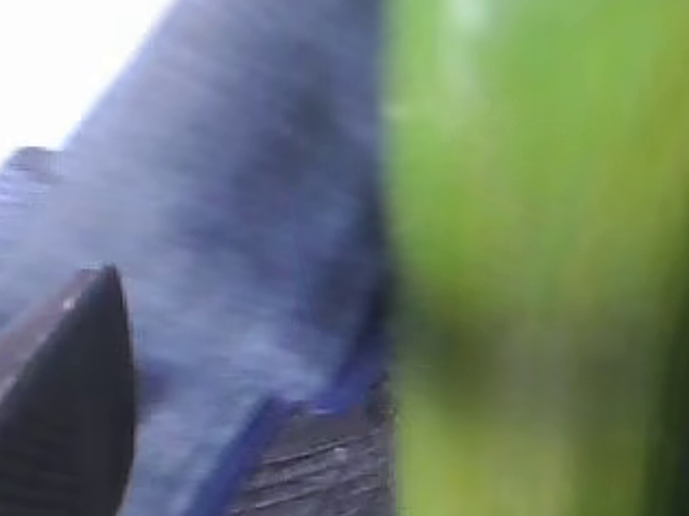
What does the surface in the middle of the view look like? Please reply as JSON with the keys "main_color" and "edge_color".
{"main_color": "greyish blue", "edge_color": "deep blue"}
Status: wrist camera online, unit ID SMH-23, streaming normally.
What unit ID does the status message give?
SMH-23
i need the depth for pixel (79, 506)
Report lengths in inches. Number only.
4.3
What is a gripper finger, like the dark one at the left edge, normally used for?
Grasping and holding things
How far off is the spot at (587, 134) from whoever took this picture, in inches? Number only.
4.0
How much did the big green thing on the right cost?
I can't tell its price from the photo.
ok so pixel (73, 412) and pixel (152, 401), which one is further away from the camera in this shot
pixel (152, 401)
